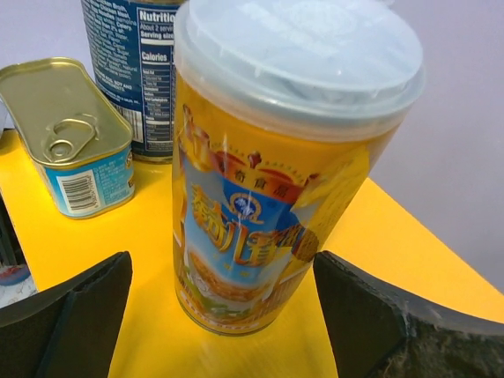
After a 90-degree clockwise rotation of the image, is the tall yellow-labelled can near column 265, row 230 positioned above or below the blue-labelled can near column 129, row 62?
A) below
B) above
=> A) below
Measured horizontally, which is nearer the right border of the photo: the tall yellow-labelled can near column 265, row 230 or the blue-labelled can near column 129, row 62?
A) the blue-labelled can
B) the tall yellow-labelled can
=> B) the tall yellow-labelled can
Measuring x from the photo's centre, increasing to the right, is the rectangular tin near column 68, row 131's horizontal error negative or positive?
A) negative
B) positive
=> A) negative
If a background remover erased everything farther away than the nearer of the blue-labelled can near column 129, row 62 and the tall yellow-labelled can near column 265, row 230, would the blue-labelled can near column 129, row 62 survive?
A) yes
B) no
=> B) no
